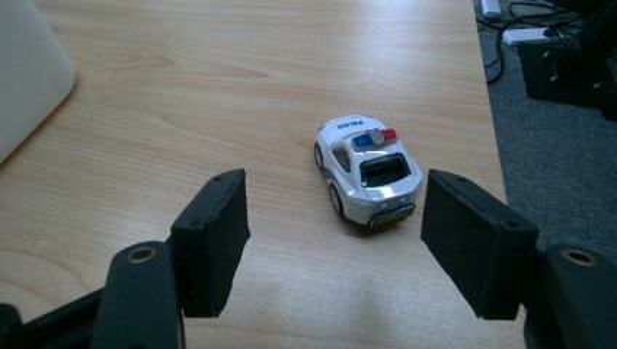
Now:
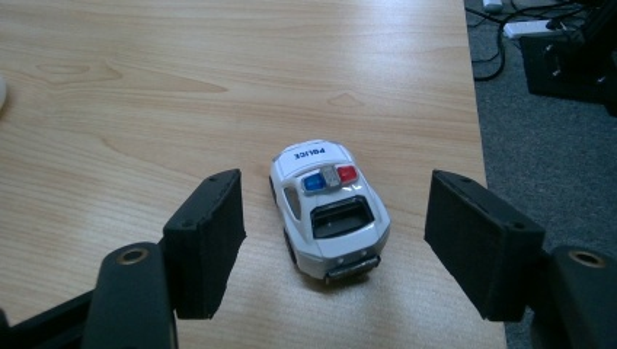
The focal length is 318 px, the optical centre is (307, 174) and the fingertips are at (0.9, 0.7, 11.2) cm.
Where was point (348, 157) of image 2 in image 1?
[383, 127]
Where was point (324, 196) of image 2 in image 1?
[371, 152]
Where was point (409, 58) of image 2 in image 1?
[427, 51]
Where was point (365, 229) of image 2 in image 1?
[404, 179]
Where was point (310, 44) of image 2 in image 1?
[338, 38]
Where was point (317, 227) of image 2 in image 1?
[364, 178]
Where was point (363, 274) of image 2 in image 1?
[399, 221]
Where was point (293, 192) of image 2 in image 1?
[342, 151]
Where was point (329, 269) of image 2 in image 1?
[374, 214]
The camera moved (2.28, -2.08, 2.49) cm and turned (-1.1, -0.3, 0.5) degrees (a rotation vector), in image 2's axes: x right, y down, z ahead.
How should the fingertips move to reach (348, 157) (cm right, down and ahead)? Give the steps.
Same point in image 1: (383, 127)
Lens distortion: small
Without the rotation = (383, 127) rotated by (1.1, 0.3, -0.5) degrees = (385, 120)
Shift in x = 385 − 348 = 37 px
Pixels from centre = 385 − 307 = 78 px
Depth = (focal length × move right − pixels from centre × move ahead) ÷ shift = (318 × 2.28 − 78 × 2.49) ÷ 37 = (725.04 − 194.22) ÷ 37 = 530.82 ÷ 37 = 14.3 cm
Right of the camera = (x − centre x) × depth ÷ focal length = (348 − 307) × 14.3 ÷ 318 = 1.8 cm
Down from the camera = (y − centre y) × depth ÷ focal length = (157 − 174) × 14.3 ÷ 318 = -0.8 cm
Offset = (right, down, depth) − fingertips = (1.8, -0.8, 14.3) − (0.9, 0.7, 11.2) = (0.9, -1.5, 3.1) cm
Would the fingertips close on that exact spot? no
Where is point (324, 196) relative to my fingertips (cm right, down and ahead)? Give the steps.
Same point in image 1: (371, 152)
Lens distortion: small
Without the rotation = (371, 152) rotated by (1.1, 0.3, -0.5) degrees = (373, 145)
Shift in y = 145 − 196 = -51 px
Pixels from centre = 145 − 174 = -29 px
Depth = (focal length × move down − pixels from centre × move ahead) ÷ shift = (318 × (-2.08) − (-29) × 2.49) ÷ (-51) = (-661.44 − (-72.21)) ÷ (-51) = -589.23 ÷ (-51) = 11.6 cm
Right of the camera = (x − centre x) × depth ÷ focal length = (324 − 307) × 11.6 ÷ 318 = 0.6 cm
Down from the camera = (y − centre y) × depth ÷ focal length = (196 − 174) × 11.6 ÷ 318 = 0.8 cm
Offset = (right, down, depth) − fingertips = (0.6, 0.8, 11.6) − (0.9, 0.7, 11.2) = (-0.3, 0.1, 0.4) cm
Would the fingertips close on that exact spot? yes
